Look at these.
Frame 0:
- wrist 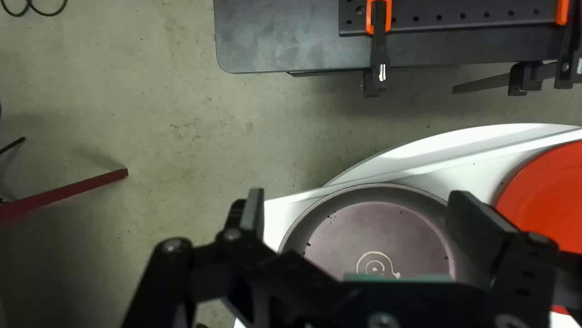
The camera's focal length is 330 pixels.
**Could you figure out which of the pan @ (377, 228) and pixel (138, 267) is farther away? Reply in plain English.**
Looking at the pan @ (377, 228) and pixel (138, 267), the one further back is pixel (138, 267).

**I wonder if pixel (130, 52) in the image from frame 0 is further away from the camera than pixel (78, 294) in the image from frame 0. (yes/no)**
no

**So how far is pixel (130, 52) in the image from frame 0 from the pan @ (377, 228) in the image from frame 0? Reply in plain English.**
Going straight from pixel (130, 52) in the image from frame 0 to the pan @ (377, 228) in the image from frame 0 covers 1.40 metres.

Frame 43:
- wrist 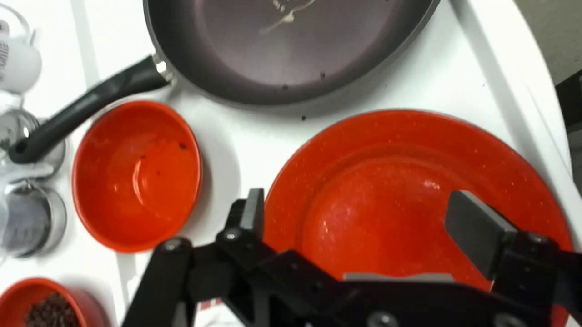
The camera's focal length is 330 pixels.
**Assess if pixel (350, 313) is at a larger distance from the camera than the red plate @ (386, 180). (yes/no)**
no

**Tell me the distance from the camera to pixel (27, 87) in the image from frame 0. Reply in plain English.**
The camera's distance to pixel (27, 87) in the image from frame 0 comes out to 1.57 metres.

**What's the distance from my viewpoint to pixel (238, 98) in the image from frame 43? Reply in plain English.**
Pixel (238, 98) in the image from frame 43 sits 0.33 metres from the camera.

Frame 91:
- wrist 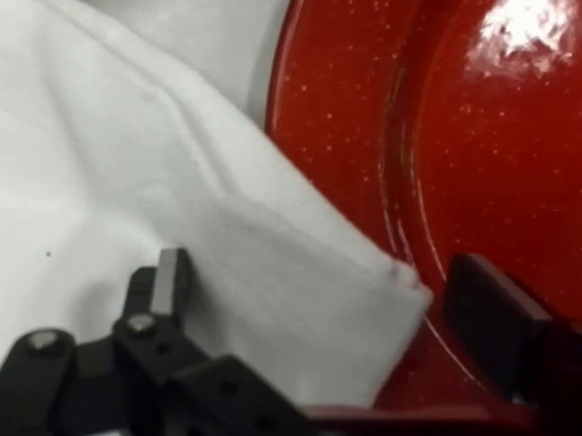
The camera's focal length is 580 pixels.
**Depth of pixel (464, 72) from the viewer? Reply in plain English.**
The camera is separated from pixel (464, 72) by 0.18 metres.

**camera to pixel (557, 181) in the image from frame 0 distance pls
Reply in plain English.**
The distance from the camera to pixel (557, 181) in the image from frame 0 is 0.48 metres.

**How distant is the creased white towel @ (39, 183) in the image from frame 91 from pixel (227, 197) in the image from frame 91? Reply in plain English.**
A string stretched from pixel (227, 197) in the image from frame 91 to the creased white towel @ (39, 183) in the image from frame 91 would measure 0.06 metres.

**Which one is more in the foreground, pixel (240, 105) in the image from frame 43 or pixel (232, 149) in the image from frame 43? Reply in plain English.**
Between pixel (240, 105) in the image from frame 43 and pixel (232, 149) in the image from frame 43, the one that comes first in depth is pixel (240, 105) in the image from frame 43.

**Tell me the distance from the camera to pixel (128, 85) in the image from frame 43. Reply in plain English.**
The depth of pixel (128, 85) in the image from frame 43 is 0.34 metres.

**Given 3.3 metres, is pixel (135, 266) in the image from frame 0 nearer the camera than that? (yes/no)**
yes

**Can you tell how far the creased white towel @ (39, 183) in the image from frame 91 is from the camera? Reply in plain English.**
The scene depth at the creased white towel @ (39, 183) in the image from frame 91 is 0.16 metres.

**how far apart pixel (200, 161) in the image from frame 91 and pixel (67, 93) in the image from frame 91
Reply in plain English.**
The segment joining pixel (200, 161) in the image from frame 91 and pixel (67, 93) in the image from frame 91 has a length of 0.04 metres.

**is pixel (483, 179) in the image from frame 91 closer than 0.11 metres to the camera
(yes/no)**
no

